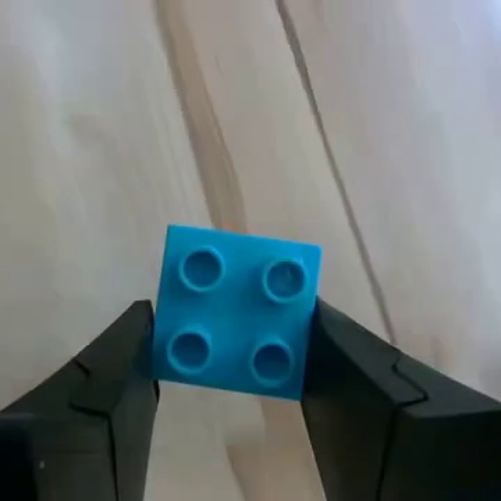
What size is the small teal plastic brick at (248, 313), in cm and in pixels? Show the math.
Real span: about 3.1 cm
Edge pixels: (157, 300), (310, 322)
Apparent span = sqrt((310 - 157)^2 + (322 - 300)^2) = 155 px
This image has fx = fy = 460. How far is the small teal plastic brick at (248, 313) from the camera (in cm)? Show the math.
Distance = focal length * real span / apparent span = 460 * 3.1 / 155 = 9.2 cm
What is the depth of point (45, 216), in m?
0.147
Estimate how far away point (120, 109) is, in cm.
15.5
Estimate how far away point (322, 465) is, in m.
0.085
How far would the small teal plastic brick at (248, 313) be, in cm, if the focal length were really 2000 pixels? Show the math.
Distance = focal length * real span / apparent span = 2000 * 3.1 / 155 = 40.0 cm
